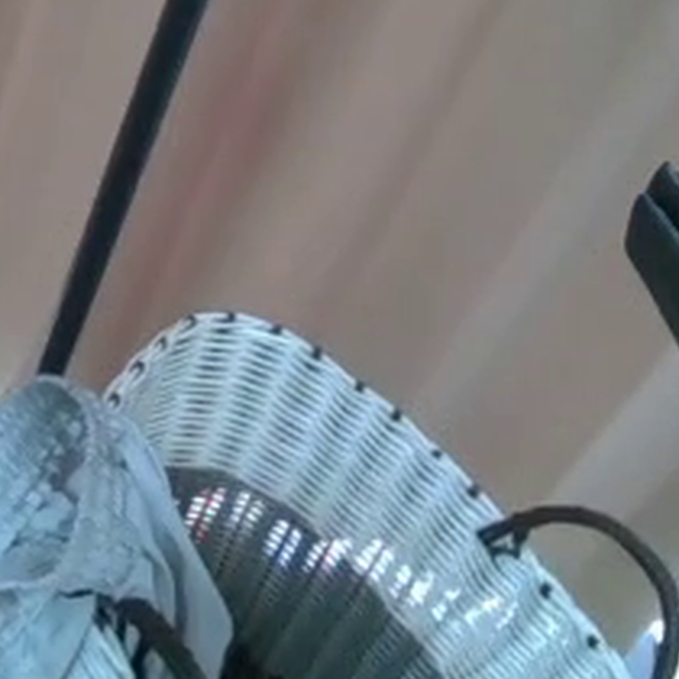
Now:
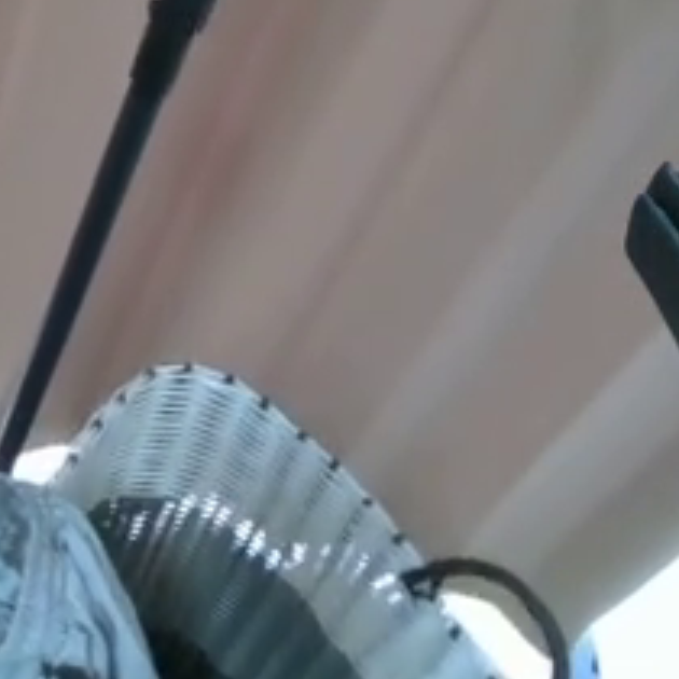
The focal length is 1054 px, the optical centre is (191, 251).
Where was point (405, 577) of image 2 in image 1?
[483, 533]
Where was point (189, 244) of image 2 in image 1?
[219, 201]
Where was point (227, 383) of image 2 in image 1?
[274, 333]
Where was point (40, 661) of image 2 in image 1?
[98, 596]
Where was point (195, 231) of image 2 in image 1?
[226, 186]
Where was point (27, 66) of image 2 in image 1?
[48, 2]
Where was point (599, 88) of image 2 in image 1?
[664, 7]
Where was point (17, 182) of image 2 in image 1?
[35, 136]
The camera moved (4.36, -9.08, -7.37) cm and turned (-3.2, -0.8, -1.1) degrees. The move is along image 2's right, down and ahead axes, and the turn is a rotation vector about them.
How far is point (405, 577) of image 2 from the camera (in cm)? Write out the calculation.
Match in image 1: (483, 533)
Lens distortion: small
Corrected for the turn = (483, 533) rotated by (3.2, 0.8, 1.1) degrees = (490, 477)
Shift in y = 477 − 577 = -100 px
Pixels from centre = 477 − 251 = 226 px
Depth = (focal length × move down − pixels from centre × move ahead) ÷ shift = (1054 × (-9.08) − 226 × (-7.37)) ÷ (-100) = (-9570.32 − (-1665.62)) ÷ (-100) = -7904.7 ÷ (-100) = 79.0 cm
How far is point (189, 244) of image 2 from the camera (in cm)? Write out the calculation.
Match in image 1: (219, 201)
Lens distortion: small
Corrected for the turn = (219, 201) rotated by (3.2, 0.8, 1.1) degrees = (235, 142)
Shift in y = 142 − 244 = -102 px
Pixels from centre = 142 − 251 = -109 px
Depth = (focal length × move down − pixels from centre × move ahead) ÷ shift = (1054 × (-9.08) − (-109) × (-7.37)) ÷ (-102) = (-9570.32 − 803.33) ÷ (-102) = -10373.65 ÷ (-102) = 101.7 cm
